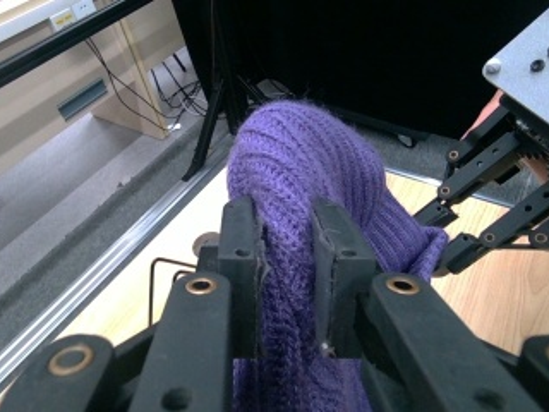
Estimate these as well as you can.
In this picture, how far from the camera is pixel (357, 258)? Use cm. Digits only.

7.8

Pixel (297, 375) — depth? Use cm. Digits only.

8.9

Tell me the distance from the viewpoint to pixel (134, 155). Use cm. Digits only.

164.1

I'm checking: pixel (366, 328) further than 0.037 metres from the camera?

yes

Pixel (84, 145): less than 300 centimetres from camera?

yes

